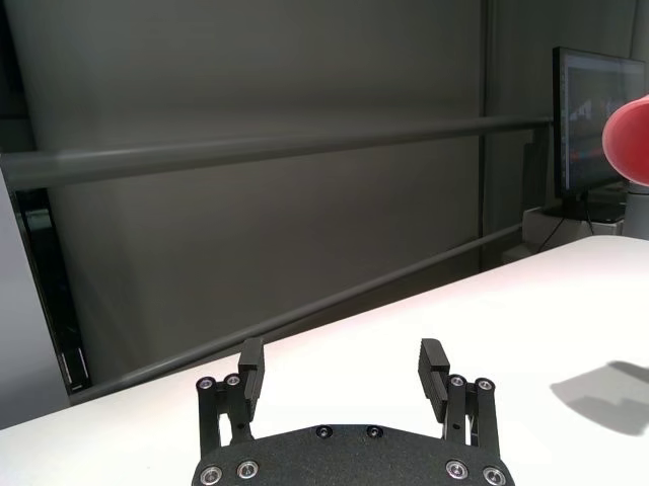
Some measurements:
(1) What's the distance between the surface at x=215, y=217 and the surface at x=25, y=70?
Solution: I'd say 0.419 m.
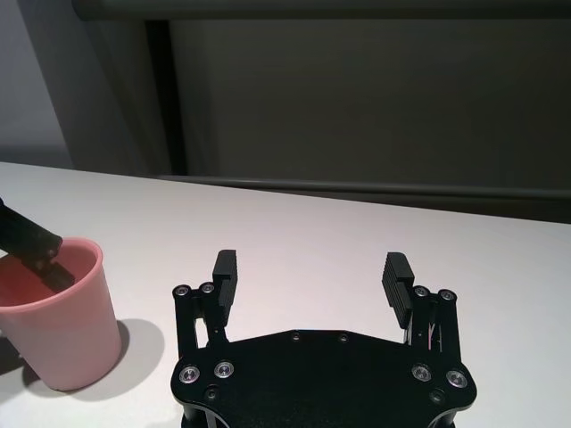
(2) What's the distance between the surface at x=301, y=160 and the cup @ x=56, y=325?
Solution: I'd say 0.811 m.
